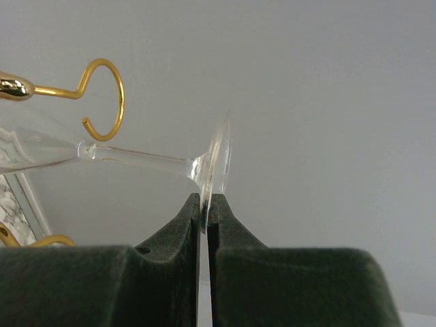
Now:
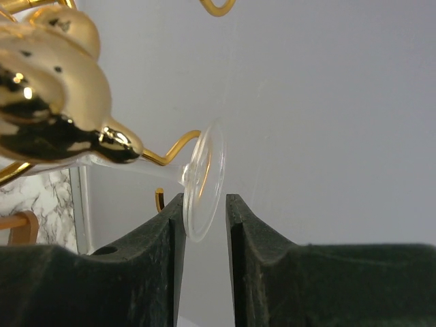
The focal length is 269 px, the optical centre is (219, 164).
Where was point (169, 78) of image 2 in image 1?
[80, 67]
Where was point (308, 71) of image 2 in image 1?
[204, 38]
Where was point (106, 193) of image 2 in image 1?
[53, 191]
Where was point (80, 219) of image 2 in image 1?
[34, 222]
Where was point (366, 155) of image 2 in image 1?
[267, 100]
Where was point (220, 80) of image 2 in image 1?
[130, 60]
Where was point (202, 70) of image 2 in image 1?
[110, 53]
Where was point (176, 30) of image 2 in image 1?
[72, 18]
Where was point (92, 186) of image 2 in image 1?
[37, 188]
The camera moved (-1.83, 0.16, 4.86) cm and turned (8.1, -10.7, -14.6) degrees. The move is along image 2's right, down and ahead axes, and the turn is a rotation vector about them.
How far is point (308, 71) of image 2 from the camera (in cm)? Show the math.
Match in image 1: (204, 38)
Lens distortion: small
Corrected for the turn = (204, 38) rotated by (-8.1, 10.7, 14.6) degrees = (280, 86)
Disparity in x = 280 − 308 = -28 px
Pixels from centre = 280 − 219 = 61 px
Depth = (focal length × move right − pixels from centre × move ahead) / disparity = (269 × (-1.83) − 61 × 4.86) / (-28) = (-492.27 − 296.46) / (-28) = -788.73 / (-28) = 28.2 cm
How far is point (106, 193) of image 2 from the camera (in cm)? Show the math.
Match in image 1: (53, 191)
Lens distortion: small
Corrected for the turn = (53, 191) rotated by (-8.1, 10.7, 14.6) degrees = (108, 192)
Disparity in x = 108 − 106 = 2 px, too small to triangulate
Depth ≈ 47.5 cm
